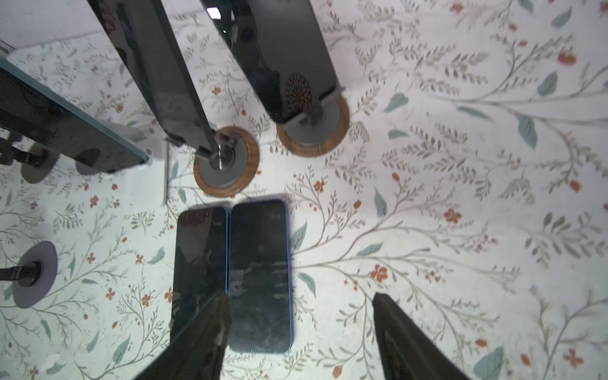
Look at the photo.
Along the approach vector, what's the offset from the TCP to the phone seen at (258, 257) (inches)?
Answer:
4.5 in
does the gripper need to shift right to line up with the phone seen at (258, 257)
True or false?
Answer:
false
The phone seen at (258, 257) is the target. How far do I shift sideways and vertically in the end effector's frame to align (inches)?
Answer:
1.8 in to the left, 3.4 in down
